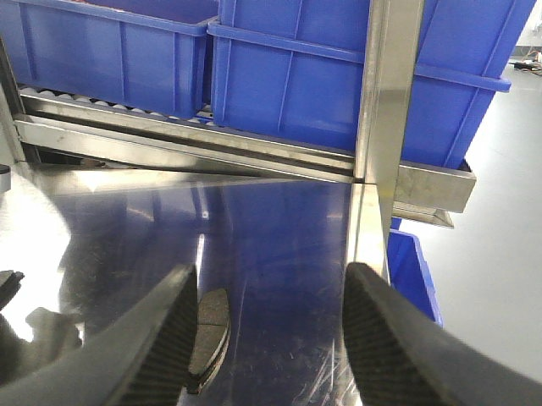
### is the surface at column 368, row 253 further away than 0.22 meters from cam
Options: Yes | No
Yes

